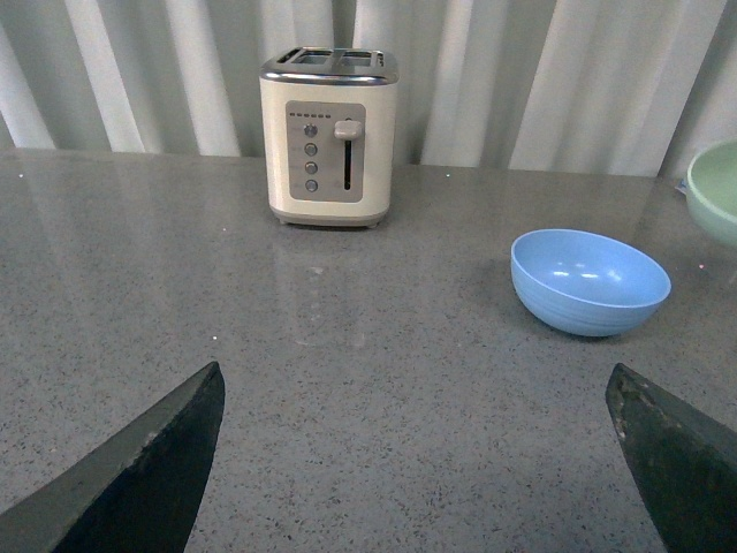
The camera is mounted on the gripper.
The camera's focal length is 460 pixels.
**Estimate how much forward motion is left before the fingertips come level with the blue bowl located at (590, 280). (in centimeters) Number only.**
31.6

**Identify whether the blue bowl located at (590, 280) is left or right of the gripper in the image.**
right

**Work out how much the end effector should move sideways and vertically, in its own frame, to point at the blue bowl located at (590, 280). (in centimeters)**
right 21.2; down 15.5

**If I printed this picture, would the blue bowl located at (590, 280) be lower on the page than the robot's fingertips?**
no

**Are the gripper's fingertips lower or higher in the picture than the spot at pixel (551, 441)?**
higher

